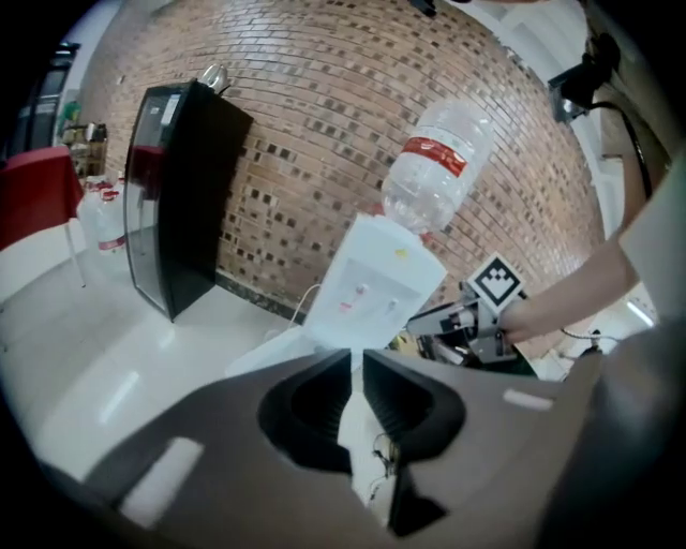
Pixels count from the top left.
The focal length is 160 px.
What distance separates the point at column 407, row 291 from the point at column 428, row 271 in inches?
3.1

Quick one: depth of the point at column 324, row 224 in inches?
30.6

Could you estimate how far the point at column 242, row 193 is from the camera in inches?
27.8

What depth would a depth sensor at the camera report for the point at column 251, row 166 in inches?
25.5

